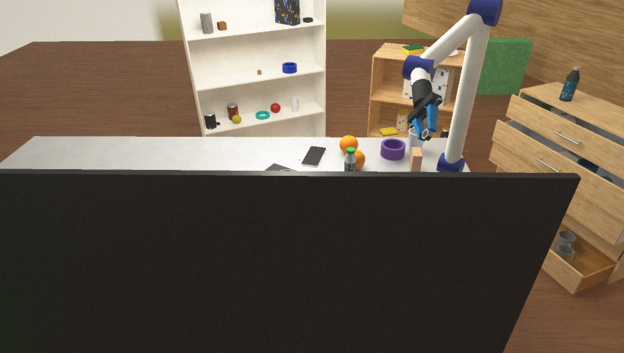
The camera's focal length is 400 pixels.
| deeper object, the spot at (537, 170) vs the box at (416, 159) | The spot at (537, 170). |
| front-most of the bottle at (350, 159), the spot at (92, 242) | The spot at (92, 242). |
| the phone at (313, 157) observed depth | 1.60 meters. |
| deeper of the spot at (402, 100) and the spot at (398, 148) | The spot at (402, 100). |
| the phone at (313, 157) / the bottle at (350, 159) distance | 0.22 meters. |
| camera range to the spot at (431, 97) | 0.99 meters. |
